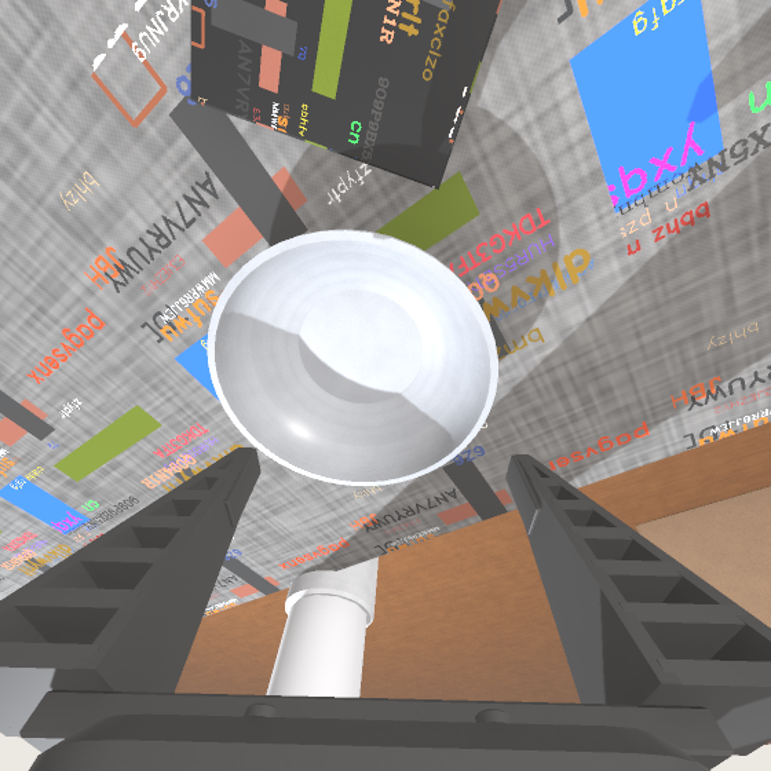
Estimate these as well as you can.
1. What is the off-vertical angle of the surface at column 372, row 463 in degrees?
about 22 deg
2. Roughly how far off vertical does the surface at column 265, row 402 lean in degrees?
about 37 deg
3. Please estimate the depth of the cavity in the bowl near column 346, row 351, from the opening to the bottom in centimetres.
about 3.9cm
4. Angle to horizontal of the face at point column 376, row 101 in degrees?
about 0 deg
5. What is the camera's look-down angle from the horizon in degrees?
about 58 deg
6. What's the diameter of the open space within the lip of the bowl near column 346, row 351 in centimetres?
about 13.8cm
